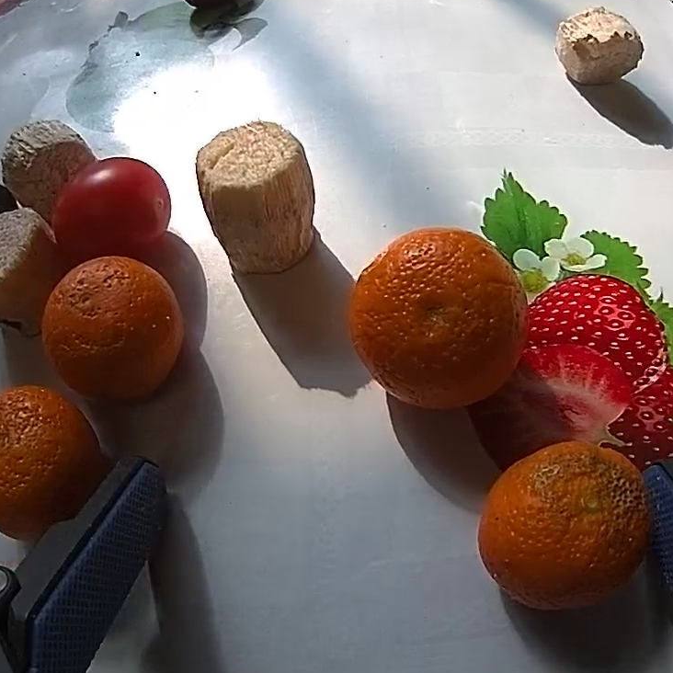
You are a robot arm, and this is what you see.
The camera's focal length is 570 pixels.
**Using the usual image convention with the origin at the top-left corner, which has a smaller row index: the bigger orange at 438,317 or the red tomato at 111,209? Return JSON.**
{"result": "the red tomato"}

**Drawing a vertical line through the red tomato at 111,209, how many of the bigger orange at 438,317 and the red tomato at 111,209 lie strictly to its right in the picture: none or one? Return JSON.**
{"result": "one"}

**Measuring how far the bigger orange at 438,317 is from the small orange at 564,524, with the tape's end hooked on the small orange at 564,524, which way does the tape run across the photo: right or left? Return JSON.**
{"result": "left"}

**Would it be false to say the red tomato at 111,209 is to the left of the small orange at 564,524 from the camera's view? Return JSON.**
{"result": "no"}

